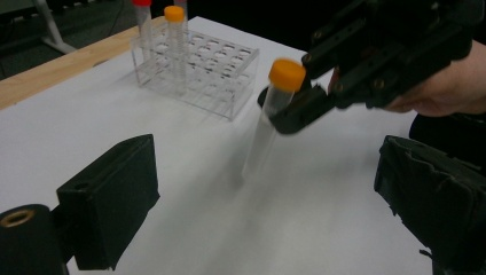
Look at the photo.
> Quick one: is the orange cap at (x=288, y=71) under 3.4 cm wide?
Options: No | Yes
Yes
> Camera distance of the orange cap at (x=288, y=71)?
Options: 9 cm | 5 cm | 15 cm
15 cm
